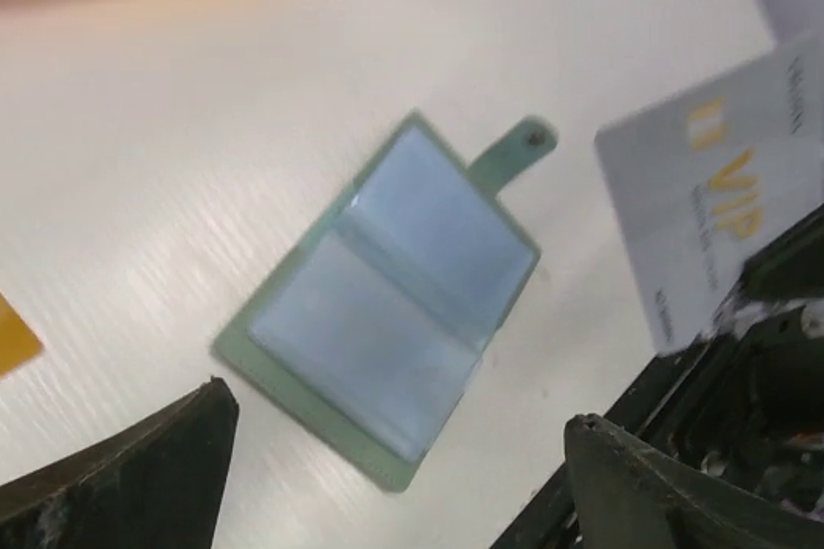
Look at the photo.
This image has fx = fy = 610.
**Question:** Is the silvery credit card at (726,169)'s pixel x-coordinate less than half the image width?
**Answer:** no

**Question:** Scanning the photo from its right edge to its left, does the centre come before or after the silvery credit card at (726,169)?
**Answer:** after

